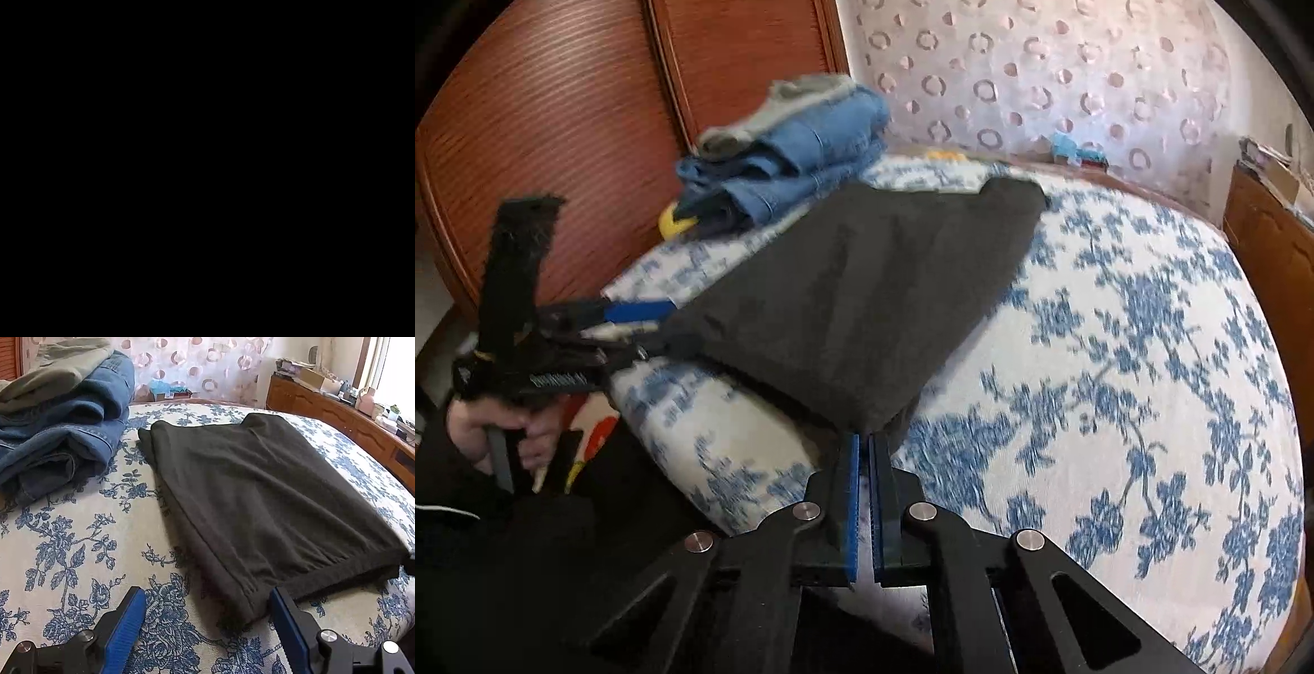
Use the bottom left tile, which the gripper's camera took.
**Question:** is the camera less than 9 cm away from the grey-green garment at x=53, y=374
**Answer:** nope

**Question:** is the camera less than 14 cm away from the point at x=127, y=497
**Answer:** nope

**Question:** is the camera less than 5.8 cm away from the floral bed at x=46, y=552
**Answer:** nope

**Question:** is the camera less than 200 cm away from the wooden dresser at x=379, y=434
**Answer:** yep

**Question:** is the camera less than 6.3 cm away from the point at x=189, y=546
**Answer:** nope

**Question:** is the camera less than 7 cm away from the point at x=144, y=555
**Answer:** nope

